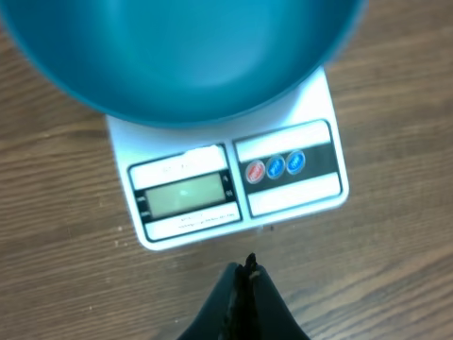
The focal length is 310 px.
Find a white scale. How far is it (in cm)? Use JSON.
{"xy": [232, 176], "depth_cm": 21.1}
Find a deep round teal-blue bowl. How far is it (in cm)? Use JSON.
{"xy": [169, 62], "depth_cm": 19.9}
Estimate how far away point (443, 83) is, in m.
0.24
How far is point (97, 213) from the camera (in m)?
0.23
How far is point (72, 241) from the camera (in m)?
0.22
